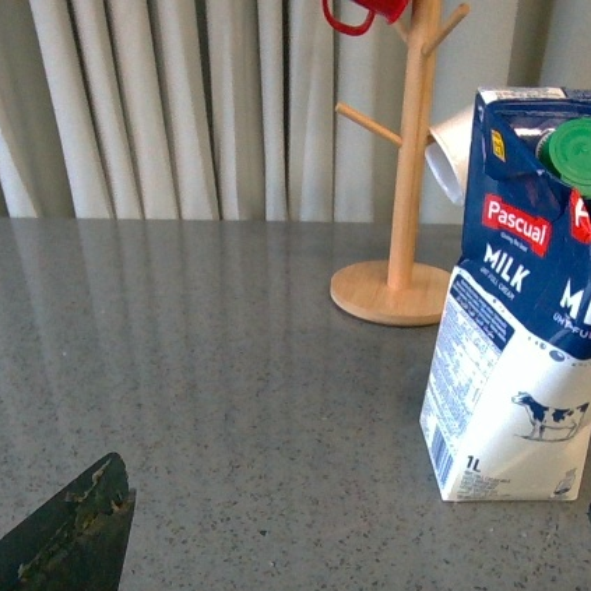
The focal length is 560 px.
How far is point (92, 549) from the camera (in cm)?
8.3
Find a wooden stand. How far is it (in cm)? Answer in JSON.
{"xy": [396, 292], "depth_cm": 50.7}
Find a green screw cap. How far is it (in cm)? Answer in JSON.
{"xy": [583, 152], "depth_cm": 22.3}
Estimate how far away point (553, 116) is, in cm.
23.1
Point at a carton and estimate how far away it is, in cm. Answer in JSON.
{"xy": [507, 412], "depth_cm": 25.8}
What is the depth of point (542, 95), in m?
0.241
